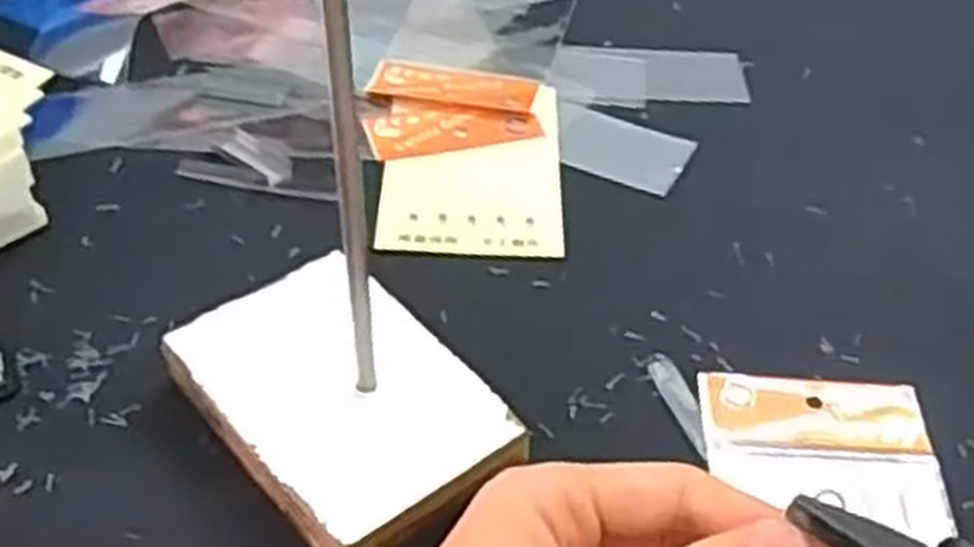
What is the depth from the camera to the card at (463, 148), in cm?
43.7
